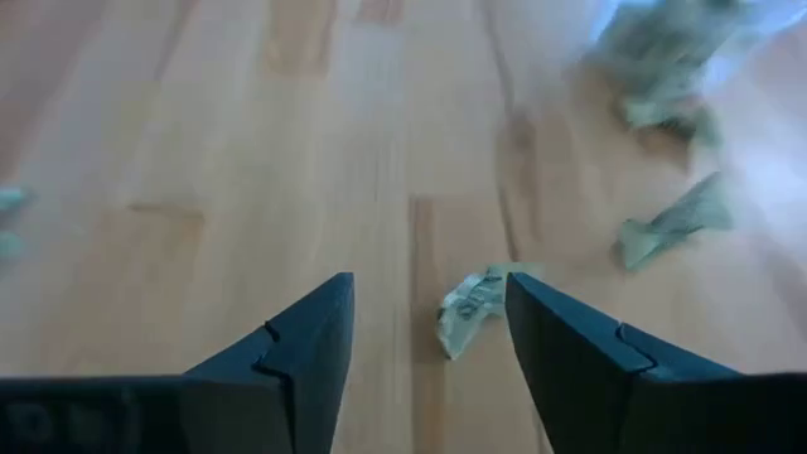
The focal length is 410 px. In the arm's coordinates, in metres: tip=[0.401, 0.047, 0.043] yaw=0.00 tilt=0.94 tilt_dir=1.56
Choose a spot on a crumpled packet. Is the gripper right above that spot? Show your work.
Crumpled packet: at (469, 307)
Going straight down, the gripper lands at: (425, 352)
Error right in the picture: about 0.017 m
Error up in the picture: about 0.016 m
Picture right, in the arm's axes = (cos(yaw), sin(yaw)) = (cos(0.00), sin(0.00)) = (1.000, 0.000)
Picture up, in the arm's axes = (-sin(yaw), cos(yaw)) = (0.000, 1.000)
Move = error right * picture right + error up * picture up = 0.017 * (1.000, 0.000) + 0.016 * (0.000, 1.000) = (0.017, 0.016) m
New position = tip + move = (0.401, 0.047) + (0.017, 0.016) = (0.418, 0.063) m
Length of the move = sqrt(0.017^2 + 0.016^2) = 0.023 m
Lined up (within 0.02 m)? 0.023 >= 0.02, so no
